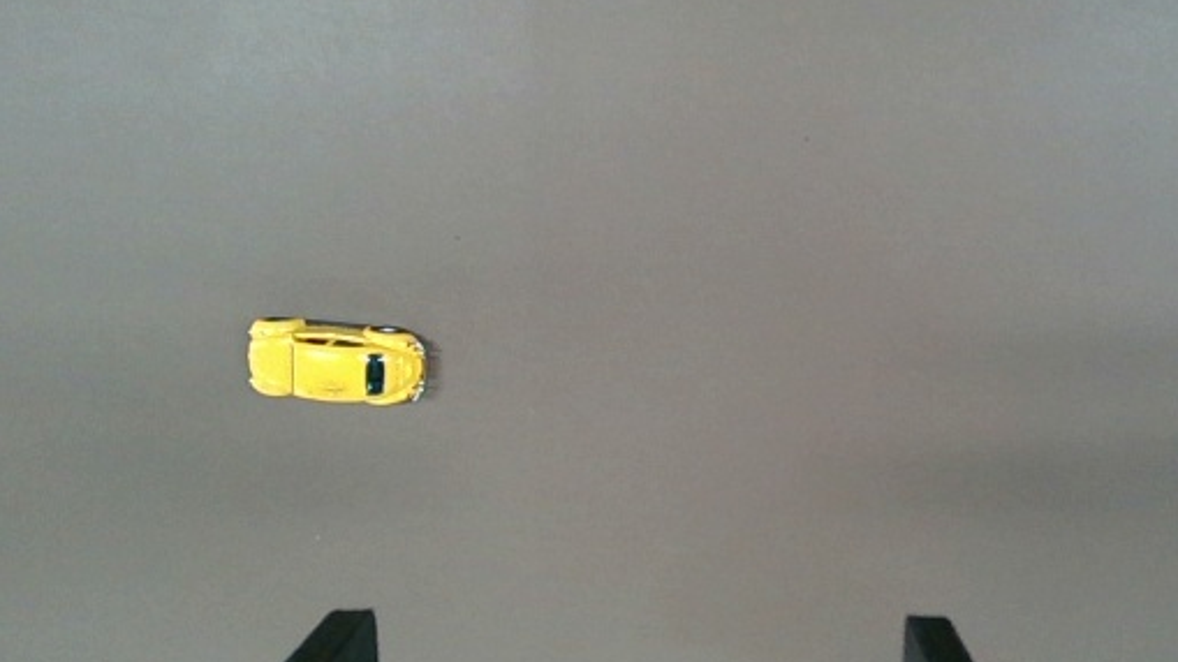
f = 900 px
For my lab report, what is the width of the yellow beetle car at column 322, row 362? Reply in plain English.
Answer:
The yellow beetle car at column 322, row 362 is roughly 0.047 m across.
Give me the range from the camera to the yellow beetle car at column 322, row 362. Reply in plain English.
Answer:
The camera's distance to the yellow beetle car at column 322, row 362 comes out to 0.525 m.
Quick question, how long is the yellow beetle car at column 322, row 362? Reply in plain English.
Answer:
The object referred to as the yellow beetle car at column 322, row 362 is roughly 0.104 m long.
